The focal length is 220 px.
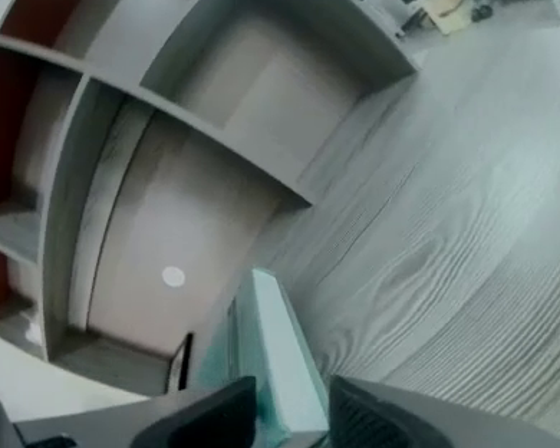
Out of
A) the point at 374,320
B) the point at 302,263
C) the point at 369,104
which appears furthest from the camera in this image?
the point at 369,104

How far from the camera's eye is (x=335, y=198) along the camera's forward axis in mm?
262

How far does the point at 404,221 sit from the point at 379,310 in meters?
0.07

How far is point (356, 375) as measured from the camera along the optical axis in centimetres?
11.2

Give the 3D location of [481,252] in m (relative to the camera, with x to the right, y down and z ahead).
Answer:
(0.112, 0.010, 0.093)

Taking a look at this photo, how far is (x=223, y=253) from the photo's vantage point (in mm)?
446

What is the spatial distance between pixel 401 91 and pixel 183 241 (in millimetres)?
450

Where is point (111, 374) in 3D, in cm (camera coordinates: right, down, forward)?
(-44.5, 35.3, 38.8)

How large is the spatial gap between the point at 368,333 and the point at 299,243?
0.16 metres

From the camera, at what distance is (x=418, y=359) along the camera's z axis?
0.291ft

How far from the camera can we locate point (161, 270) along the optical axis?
431 millimetres

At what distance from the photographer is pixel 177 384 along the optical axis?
0.38m

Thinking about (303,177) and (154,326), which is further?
(154,326)

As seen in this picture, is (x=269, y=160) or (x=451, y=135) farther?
(x=269, y=160)

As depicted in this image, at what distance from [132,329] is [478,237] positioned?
67.7 cm

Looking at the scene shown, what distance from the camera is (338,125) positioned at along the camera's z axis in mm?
392

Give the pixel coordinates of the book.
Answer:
(267, 342)

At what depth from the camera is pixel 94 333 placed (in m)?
0.44
